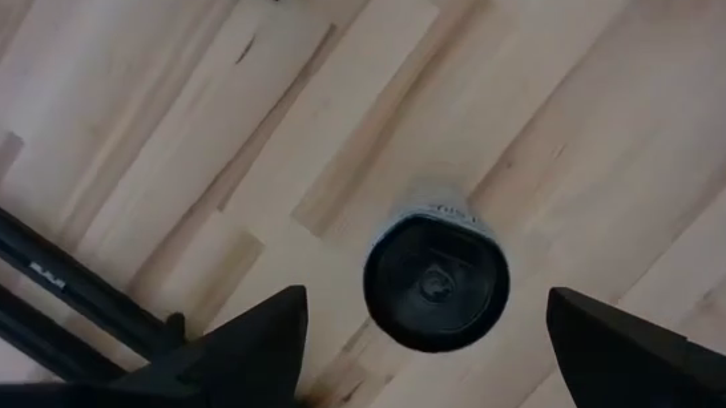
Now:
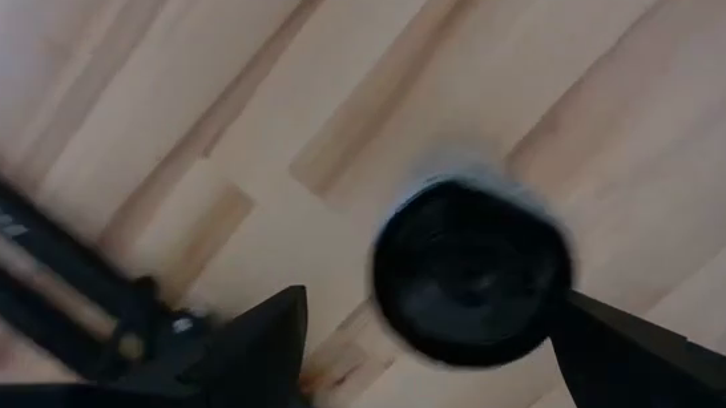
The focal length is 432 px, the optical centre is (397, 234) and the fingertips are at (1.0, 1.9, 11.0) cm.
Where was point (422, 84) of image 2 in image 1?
[397, 137]
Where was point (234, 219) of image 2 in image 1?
[247, 262]
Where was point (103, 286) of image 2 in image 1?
[136, 328]
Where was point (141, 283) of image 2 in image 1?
[172, 322]
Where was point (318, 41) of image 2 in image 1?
[311, 108]
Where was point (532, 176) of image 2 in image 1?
[492, 210]
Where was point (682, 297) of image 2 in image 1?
[635, 298]
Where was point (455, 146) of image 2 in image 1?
[427, 188]
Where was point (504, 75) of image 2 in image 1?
[464, 126]
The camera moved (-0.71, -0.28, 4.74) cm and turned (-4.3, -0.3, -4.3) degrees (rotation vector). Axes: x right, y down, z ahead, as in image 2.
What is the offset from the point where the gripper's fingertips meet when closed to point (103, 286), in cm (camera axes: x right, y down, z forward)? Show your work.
Match in image 1: (136, 328)
Lens distortion: small
With the camera's turn undone = (136, 328) rotated by (4.3, 0.3, 4.3) degrees = (137, 275)
Shift in x = 137 − 103 = 34 px
Pixels from centre = 137 − 397 = -260 px
Depth = (focal length × move right − pixels from centre × move ahead) ÷ shift = (432 × (-0.71) − (-260) × 4.74) ÷ 34 = (-306.72 − (-1232.4)) ÷ 34 = 925.68 ÷ 34 = 27.2 cm
Right of the camera ≈ -18.8 cm
Down from the camera ≈ 3.3 cm
From the fingertips = (right, down, depth) − fingertips = (-18.8, 3.3, 27.2) − (1.0, 1.9, 11.0) = (-19.8, 1.4, 16.2) cm
Between the fingers? no
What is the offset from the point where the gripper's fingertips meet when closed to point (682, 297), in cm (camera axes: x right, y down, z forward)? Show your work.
Match in image 1: (635, 298)
Lens distortion: small
With the camera's turn undone = (635, 298) rotated by (4.3, 0.3, 4.3) degrees = (631, 283)
Shift in x = 631 − 682 = -51 px
Pixels from centre = 631 − 397 = 234 px
Depth = (focal length × move right − pixels from centre × move ahead) ÷ shift = (432 × (-0.71) − 234 × 4.74) ÷ (-51) = (-306.72 − 1109.16) ÷ (-51) = -1415.88 ÷ (-51) = 27.8 cm
Right of the camera ≈ 18.6 cm
Down from the camera ≈ 4.1 cm
From the fingertips = (right, down, depth) − fingertips = (18.6, 4.1, 27.8) − (1.0, 1.9, 11.0) = (17.6, 2.2, 16.8) cm
Between the fingers? no
